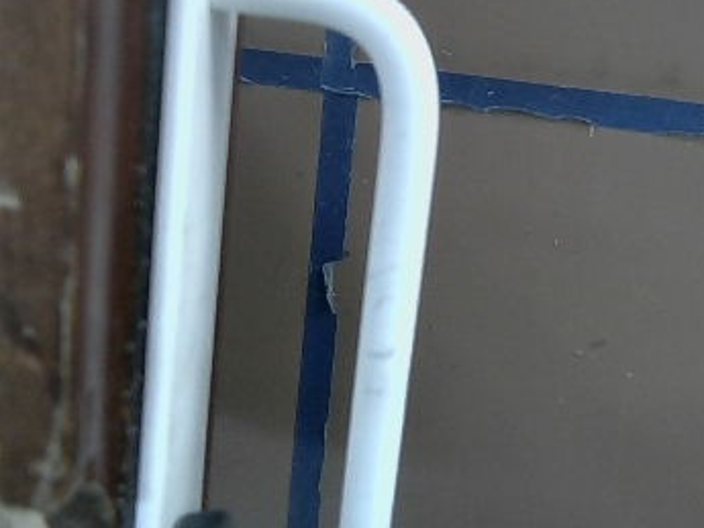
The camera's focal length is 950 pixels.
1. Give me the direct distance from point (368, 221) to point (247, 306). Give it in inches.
1.8 inches.
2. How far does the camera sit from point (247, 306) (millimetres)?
289 millimetres.
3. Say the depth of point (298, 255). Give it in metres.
0.281 metres.
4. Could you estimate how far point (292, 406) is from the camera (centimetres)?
29.4 centimetres.
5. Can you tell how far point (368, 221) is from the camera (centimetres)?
27.5 centimetres.
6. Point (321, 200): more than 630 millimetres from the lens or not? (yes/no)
No.
